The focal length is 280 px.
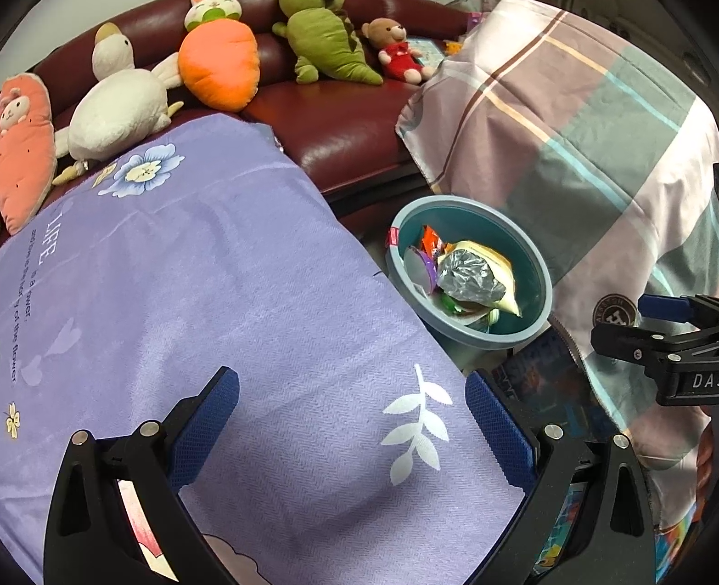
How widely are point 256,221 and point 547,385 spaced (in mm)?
637

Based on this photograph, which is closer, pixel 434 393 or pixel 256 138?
pixel 434 393

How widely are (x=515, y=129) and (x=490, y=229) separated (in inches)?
6.77

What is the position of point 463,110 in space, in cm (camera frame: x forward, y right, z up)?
(37.3, 17.6, 30.1)

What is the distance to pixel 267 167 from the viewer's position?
11.50 inches

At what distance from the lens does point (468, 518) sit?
0.411ft

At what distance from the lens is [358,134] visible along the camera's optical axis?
52.0 cm

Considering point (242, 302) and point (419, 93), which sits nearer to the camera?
point (242, 302)

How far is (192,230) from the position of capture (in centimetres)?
22.6

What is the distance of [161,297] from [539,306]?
0.416 meters

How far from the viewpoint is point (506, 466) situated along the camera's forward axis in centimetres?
6.8

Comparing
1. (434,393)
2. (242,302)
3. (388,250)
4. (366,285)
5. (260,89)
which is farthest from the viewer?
(260,89)

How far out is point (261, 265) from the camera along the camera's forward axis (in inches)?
8.35

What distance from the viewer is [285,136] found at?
0.491 metres

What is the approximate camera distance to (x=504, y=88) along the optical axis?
0.326 m

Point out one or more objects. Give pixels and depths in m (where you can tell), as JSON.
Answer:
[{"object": "goose", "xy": [115, 115]}, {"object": "green dinosaur", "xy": [326, 41]}, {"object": "purple cloth", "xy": [221, 294], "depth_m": 0.194}, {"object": "carrot", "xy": [218, 64]}, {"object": "bin", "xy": [528, 280], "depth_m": 0.362}]

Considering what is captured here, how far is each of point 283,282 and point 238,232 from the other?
0.070m

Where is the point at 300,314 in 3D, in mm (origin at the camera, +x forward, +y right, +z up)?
(193, -41, -15)
